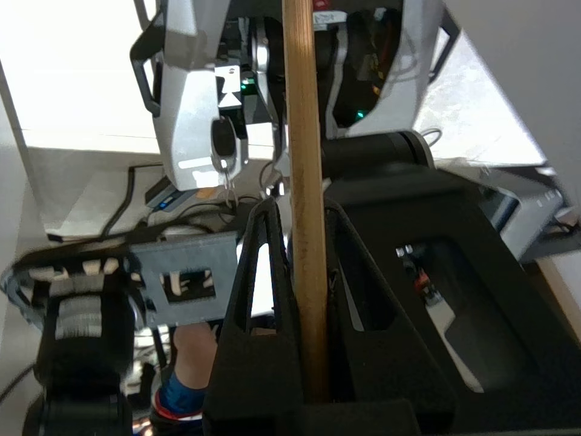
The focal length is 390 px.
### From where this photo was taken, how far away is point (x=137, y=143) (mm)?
1083 millimetres

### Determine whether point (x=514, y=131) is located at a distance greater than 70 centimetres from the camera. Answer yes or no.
yes

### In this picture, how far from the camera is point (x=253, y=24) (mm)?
648 millimetres

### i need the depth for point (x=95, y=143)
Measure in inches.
41.1 inches

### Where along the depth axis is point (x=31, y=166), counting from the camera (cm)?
106.9 centimetres

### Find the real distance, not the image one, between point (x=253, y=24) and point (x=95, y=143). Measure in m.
0.630 metres

